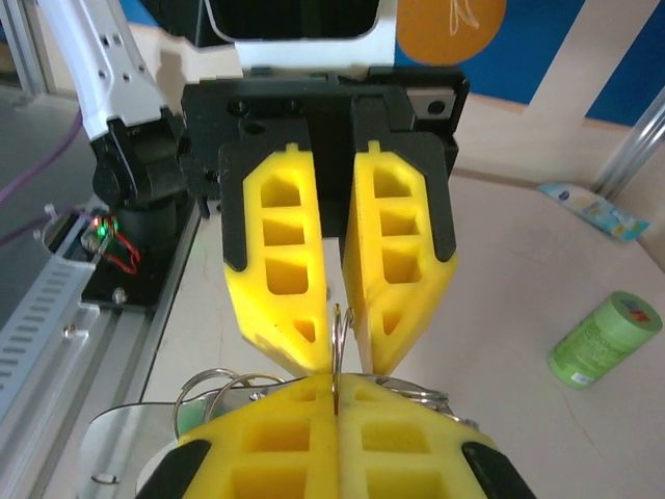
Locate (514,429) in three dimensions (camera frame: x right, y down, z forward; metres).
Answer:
(0.175, 0.171, 0.383)

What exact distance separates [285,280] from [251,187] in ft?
0.086

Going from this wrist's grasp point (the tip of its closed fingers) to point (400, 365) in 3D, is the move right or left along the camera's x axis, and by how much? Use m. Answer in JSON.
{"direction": "right", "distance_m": 0.069}

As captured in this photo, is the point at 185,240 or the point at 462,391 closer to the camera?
the point at 462,391

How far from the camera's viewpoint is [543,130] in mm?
718

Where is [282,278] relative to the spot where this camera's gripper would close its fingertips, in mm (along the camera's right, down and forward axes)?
(-14, -26, 12)

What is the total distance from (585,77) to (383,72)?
683 millimetres

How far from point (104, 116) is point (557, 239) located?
63.0cm

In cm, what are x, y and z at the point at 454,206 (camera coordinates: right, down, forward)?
(19.6, -6.8, 64.5)

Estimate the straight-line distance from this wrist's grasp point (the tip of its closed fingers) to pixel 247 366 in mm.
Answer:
299

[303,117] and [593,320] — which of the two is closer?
[303,117]

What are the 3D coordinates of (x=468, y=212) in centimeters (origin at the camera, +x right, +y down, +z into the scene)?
(21.6, -5.8, 64.0)

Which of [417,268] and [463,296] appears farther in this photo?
[463,296]

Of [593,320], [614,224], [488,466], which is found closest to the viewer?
[488,466]

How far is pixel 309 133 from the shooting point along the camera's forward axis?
5.15 inches

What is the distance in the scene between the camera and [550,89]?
666 mm

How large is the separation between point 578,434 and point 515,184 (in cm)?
51.2

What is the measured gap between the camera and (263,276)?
0.331 ft

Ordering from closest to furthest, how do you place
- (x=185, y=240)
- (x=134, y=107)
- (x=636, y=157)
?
1. (x=134, y=107)
2. (x=185, y=240)
3. (x=636, y=157)

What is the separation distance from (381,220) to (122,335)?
0.341 metres

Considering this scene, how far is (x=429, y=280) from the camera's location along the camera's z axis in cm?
10.5

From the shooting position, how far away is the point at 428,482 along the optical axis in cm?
5.9

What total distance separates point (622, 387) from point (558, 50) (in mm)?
492

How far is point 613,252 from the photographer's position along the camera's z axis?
0.646m

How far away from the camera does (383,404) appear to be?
0.076m

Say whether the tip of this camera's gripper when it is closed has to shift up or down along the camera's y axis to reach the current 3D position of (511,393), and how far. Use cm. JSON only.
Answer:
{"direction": "down", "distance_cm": 11.3}

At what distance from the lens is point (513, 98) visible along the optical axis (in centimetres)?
67.5
